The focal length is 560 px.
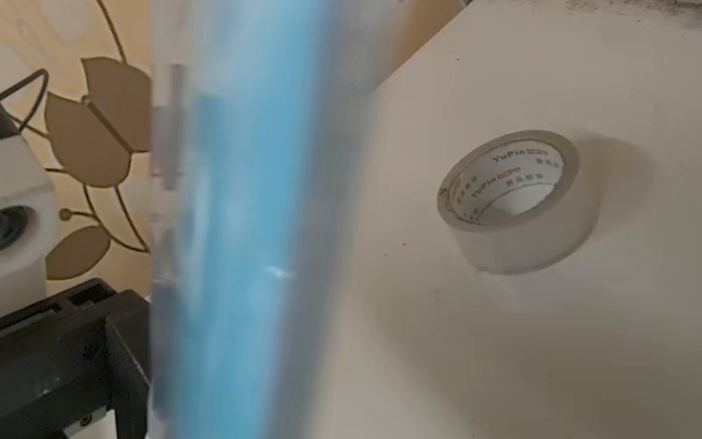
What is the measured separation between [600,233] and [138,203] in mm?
518

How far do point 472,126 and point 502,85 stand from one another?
5.3 cm

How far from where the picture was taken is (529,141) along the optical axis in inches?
18.68

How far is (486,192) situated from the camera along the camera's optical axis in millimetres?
492

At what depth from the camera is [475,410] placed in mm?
387

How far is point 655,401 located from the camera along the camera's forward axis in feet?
1.145

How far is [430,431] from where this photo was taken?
39.3 cm

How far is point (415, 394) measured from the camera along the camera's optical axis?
1.367ft

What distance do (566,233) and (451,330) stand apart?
0.096 meters

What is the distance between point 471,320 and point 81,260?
51.3 cm

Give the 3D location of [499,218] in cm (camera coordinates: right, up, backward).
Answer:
(10.6, -0.1, -48.1)

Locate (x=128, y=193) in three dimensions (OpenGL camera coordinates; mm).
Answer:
(-294, 33, -697)

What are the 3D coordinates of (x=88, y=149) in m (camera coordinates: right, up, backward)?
(-0.329, 0.084, -0.650)

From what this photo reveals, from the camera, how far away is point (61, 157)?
2.083 feet

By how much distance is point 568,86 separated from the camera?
0.566 metres

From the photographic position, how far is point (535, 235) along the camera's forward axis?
0.434 metres
